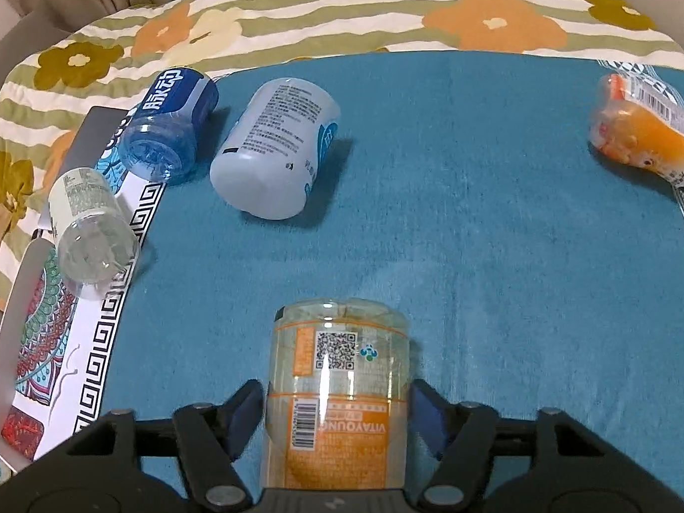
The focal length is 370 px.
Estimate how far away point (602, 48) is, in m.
0.417
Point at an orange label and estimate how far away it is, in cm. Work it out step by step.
Position in the image: (345, 458)
Edge pixels: (289, 440), (387, 446)
Apparent size = sqrt((387 - 289)**2 + (446 - 440)**2) = 98 px
True size ~ 3.1 cm
Distance from the camera = focal length * true size / apparent size = 370 * 3.1 / 98 = 11.7 cm
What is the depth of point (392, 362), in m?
0.122
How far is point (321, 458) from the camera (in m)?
0.108
